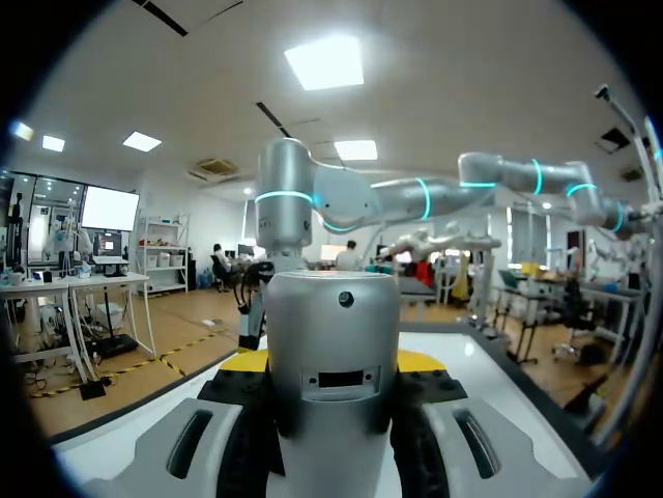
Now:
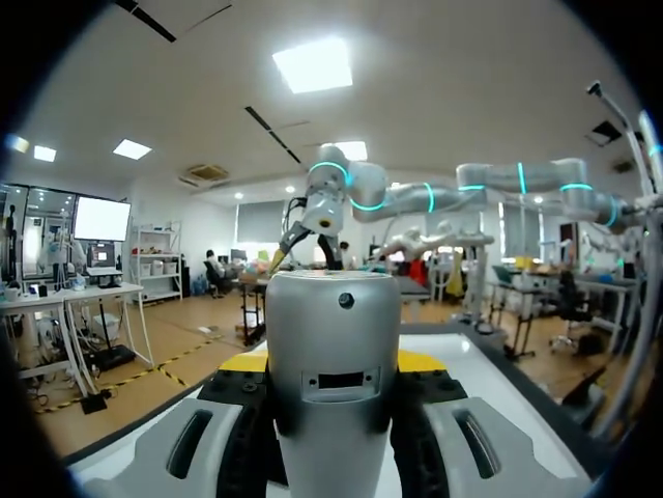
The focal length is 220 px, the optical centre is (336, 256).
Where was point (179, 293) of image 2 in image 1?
[185, 285]
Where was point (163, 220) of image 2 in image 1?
[171, 213]
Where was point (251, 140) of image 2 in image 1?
[261, 136]
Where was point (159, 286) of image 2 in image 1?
[164, 278]
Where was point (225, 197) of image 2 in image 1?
[234, 192]
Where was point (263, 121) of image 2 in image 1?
[274, 118]
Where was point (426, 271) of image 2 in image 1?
[432, 273]
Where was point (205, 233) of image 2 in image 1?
[213, 228]
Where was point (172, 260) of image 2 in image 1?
[179, 253]
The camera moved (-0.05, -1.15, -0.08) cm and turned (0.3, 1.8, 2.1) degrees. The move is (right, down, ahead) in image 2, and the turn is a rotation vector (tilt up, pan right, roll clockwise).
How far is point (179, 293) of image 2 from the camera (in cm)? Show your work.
Same point in image 1: (185, 285)
Lens distortion: too large to triangulate
Depth by eye ~ 382.8 cm
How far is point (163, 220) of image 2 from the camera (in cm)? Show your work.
Same point in image 1: (171, 213)
Lens distortion: too large to triangulate
Depth by eye ~ 367.7 cm
